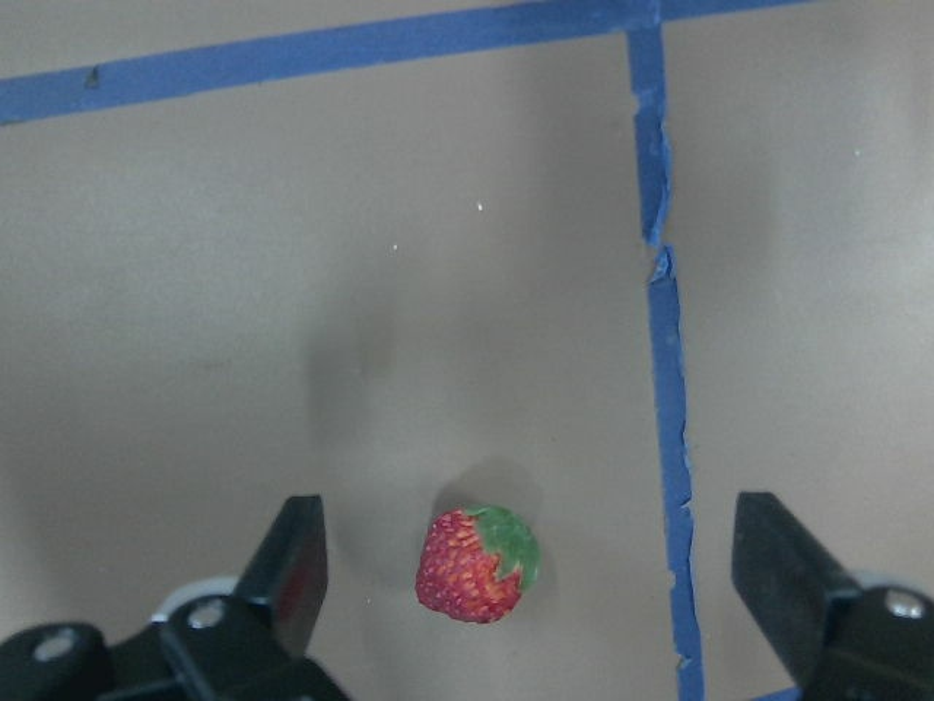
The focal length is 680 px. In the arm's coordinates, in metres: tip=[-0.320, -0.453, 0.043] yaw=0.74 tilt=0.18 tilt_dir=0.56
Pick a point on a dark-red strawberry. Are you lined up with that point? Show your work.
Dark-red strawberry: at (477, 565)
Where the gripper would land: (493, 442)
Offset right in the image ≈ -0.008 m
Offset up in the image ≈ -0.025 m
Image right, in the arm's axes = (cos(yaw), sin(yaw)) = (cos(0.74), sin(0.74)) = (0.738, 0.674)
Image up, in the arm's axes = (-sin(yaw), cos(yaw)) = (-0.674, 0.738)
Move = offset right × image right + offset up × image up = -0.008 × (0.738, 0.674) + (-0.025) × (-0.674, 0.738) = (0.011, -0.024) m
New position = tip + move = (-0.320, -0.453) + (0.011, -0.024) = (-0.309, -0.477) m
Length of the move = √(0.011² + (-0.024)²) = 0.026 m
Lined up (within 0.02 m)? 0.026 ≥ 0.02, so no
